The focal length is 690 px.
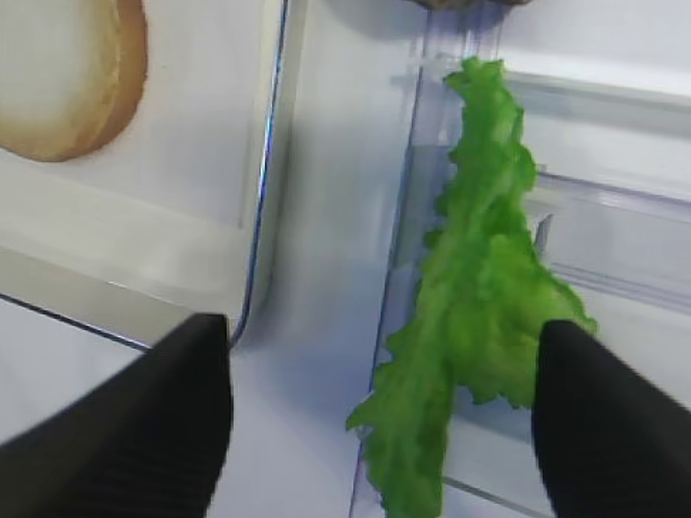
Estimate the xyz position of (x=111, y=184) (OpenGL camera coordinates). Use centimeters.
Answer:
(-9.7, 3.2, -29.7)

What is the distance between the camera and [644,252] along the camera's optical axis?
8.31 inches

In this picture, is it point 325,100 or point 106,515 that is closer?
point 106,515

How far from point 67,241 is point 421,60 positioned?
0.587ft

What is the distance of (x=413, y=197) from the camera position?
0.24m

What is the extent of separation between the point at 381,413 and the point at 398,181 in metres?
0.09

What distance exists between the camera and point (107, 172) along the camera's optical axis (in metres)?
0.30

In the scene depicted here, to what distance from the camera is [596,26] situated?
0.20m

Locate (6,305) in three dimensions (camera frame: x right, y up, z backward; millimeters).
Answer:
(-158, -21, -343)

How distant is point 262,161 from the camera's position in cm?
25.8

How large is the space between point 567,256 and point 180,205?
153 millimetres

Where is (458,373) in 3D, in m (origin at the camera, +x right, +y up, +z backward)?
(0.029, -0.029, -0.178)

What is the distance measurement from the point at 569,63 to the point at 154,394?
170mm

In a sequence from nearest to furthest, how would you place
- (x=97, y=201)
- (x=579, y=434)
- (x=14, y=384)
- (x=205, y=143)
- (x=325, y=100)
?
(x=579, y=434)
(x=325, y=100)
(x=205, y=143)
(x=97, y=201)
(x=14, y=384)

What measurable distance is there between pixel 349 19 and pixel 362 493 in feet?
0.58

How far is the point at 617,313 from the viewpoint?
0.22m

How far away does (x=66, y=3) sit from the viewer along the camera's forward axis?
26.8cm

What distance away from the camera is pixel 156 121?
28.1 cm

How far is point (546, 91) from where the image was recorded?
215mm

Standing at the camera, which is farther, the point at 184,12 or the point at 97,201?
the point at 97,201

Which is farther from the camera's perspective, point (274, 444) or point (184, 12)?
point (274, 444)

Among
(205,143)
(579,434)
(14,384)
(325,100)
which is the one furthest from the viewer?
(14,384)

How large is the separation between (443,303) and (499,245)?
31 millimetres
